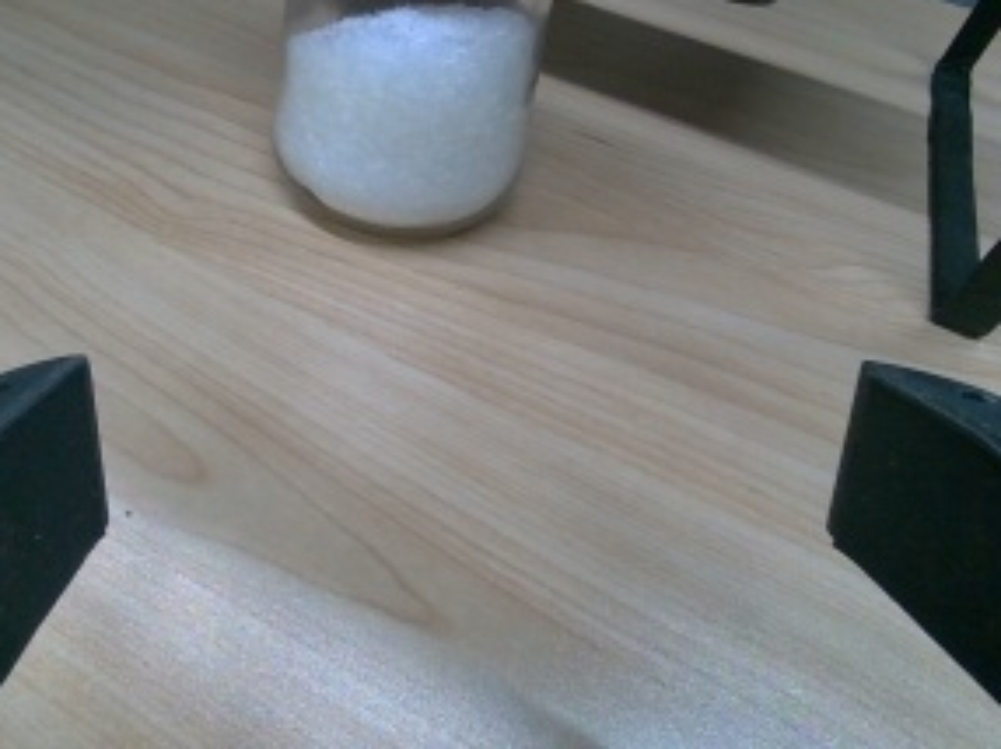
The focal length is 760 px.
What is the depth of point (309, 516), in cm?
11.7
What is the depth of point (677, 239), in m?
0.184
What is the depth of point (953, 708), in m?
0.109
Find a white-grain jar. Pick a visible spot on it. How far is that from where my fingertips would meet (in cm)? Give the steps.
Where the fingertips would meet: pixel (458, 373), depth ~ 11.2 cm
White-grain jar: pixel (411, 85), depth ~ 14.3 cm
Forward = object depth - fingertip depth = 14.3 - 11.2 = 3.1 cm
Right of the fingertips ~ -0.6 cm
Down from the fingertips ~ -5.2 cm
Total distance = sqrt(forward**2 + right**2 + down**2) = sqrt(3.1**2 + (-0.6)**2 + (-5.2)**2) = 6.1 cm
